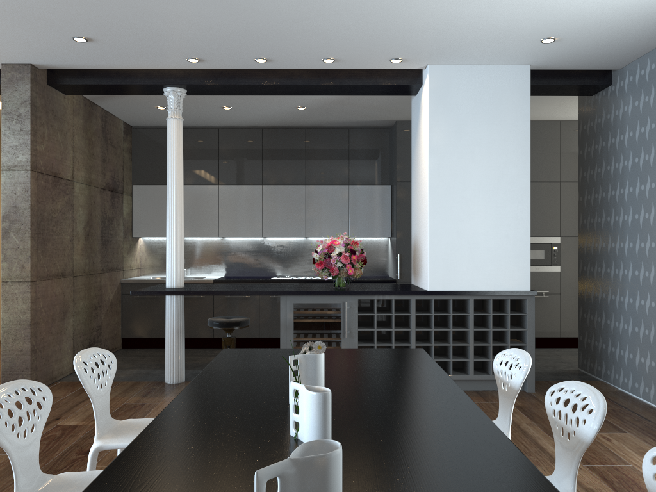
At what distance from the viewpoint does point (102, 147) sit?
6.78 meters

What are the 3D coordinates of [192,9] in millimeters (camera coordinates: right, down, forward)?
(-947, -1650, 3970)

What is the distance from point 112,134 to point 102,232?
49.7 inches

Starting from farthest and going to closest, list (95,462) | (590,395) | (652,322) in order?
(652,322) → (95,462) → (590,395)

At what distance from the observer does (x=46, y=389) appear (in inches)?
89.6

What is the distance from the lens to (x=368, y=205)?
785cm

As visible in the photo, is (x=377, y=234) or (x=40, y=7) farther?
(x=377, y=234)

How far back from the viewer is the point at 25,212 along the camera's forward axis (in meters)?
5.14

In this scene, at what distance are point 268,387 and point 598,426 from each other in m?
1.30

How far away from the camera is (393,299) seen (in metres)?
5.22

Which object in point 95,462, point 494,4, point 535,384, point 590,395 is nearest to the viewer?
point 590,395

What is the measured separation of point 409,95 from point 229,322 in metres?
2.92

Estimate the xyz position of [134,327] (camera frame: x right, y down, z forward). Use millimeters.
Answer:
(-2520, 1066, 7413)

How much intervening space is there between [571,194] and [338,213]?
307 centimetres

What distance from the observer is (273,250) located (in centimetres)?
821

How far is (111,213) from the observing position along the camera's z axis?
7.09 m

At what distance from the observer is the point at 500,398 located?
284 centimetres

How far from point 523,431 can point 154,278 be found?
555 cm

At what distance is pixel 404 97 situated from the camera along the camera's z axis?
20.7ft

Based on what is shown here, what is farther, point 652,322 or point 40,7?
point 652,322

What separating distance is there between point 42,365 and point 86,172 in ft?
7.15

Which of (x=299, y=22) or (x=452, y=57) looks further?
(x=452, y=57)

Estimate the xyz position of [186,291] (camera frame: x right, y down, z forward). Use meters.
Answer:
(-1.29, 0.42, 5.16)
